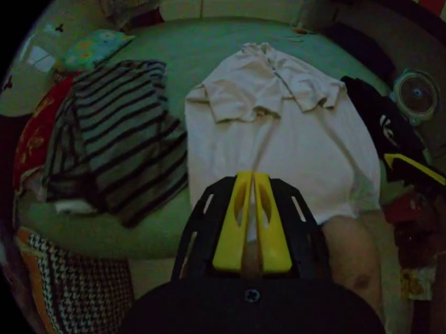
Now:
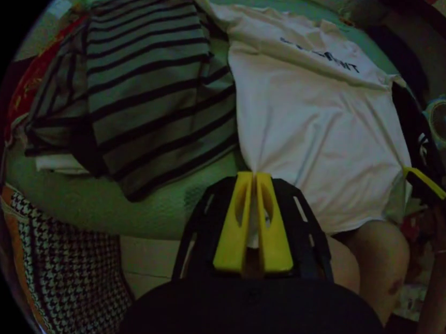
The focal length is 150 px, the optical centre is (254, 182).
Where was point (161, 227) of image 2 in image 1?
[151, 246]
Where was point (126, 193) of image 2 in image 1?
[123, 223]
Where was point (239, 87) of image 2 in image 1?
[190, 133]
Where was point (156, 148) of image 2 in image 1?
[138, 188]
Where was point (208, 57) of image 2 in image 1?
[163, 116]
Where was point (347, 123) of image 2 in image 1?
[291, 134]
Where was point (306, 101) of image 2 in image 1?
[248, 127]
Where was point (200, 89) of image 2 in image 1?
[161, 142]
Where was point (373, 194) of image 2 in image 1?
[331, 191]
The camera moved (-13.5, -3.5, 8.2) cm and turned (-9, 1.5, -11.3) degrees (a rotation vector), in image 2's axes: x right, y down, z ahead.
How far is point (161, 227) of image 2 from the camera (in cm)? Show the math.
Same point in image 1: (151, 246)
Lens distortion: too large to triangulate
Depth by eye: about 29.9 cm
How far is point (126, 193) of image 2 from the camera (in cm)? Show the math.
Same point in image 1: (123, 223)
Lens distortion: too large to triangulate
Depth by eye: about 22.6 cm
